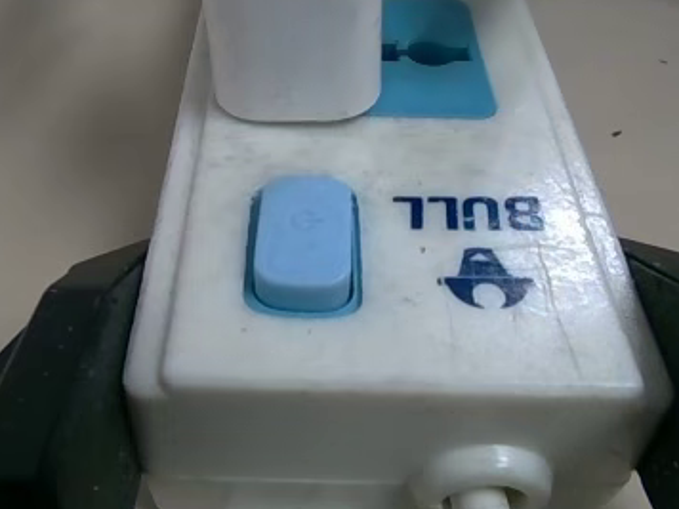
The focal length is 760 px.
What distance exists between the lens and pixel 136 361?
7.8 cm

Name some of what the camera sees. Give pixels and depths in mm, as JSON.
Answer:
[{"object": "blue switch", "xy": [302, 246], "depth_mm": 84}, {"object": "power strip", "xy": [386, 298], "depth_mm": 85}]

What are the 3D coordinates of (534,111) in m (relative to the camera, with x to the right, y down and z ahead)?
(0.028, -0.020, 0.108)

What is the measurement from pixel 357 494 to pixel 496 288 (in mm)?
29

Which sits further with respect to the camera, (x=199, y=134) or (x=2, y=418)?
(x=199, y=134)

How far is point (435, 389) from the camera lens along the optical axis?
0.254 feet

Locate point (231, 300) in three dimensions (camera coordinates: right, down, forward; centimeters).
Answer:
(-1.2, 0.5, 8.3)

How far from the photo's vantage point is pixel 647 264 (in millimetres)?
89

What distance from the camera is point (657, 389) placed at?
0.259 feet

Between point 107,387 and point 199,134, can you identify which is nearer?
point 107,387

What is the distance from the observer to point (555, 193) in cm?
9.7

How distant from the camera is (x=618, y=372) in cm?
7.9

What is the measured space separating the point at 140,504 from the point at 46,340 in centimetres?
3.3

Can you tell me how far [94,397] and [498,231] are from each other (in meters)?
0.050

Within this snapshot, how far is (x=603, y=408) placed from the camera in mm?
79

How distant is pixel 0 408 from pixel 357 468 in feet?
0.128

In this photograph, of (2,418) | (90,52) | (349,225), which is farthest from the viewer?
(90,52)

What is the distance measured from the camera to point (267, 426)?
0.080m
